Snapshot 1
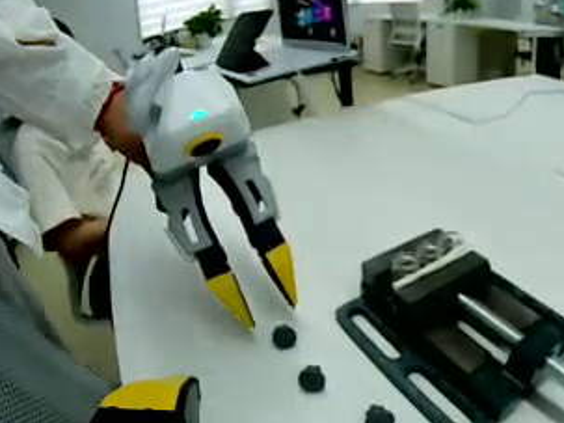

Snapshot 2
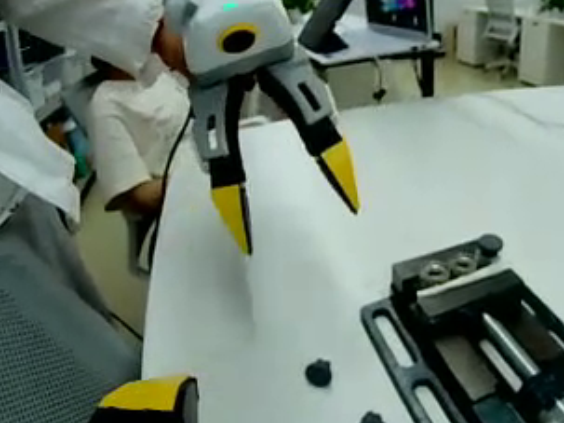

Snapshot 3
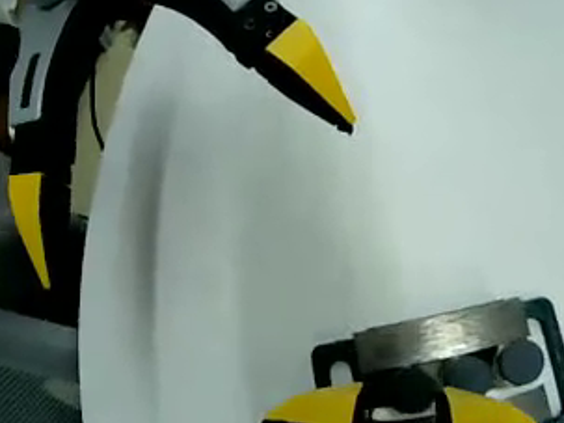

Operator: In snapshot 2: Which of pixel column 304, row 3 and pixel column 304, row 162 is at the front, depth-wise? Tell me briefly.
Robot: Pixel column 304, row 162, it seems.
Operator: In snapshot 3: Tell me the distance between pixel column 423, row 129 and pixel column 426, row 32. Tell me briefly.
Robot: Somewhere around 10.8cm.
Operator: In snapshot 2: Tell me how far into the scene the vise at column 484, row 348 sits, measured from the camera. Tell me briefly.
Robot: About 22.0cm from the camera.
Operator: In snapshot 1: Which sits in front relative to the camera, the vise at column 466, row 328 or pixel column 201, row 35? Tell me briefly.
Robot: That would be the vise at column 466, row 328.
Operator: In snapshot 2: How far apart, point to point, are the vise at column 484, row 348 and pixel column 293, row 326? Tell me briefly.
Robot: Somewhere around 14.6cm.
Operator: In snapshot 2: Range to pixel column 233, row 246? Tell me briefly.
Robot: About 41.1cm.
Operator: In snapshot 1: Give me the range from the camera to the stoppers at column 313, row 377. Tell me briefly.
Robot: Depth: 25.0cm.
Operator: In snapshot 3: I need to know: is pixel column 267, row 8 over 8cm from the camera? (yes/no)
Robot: Yes.
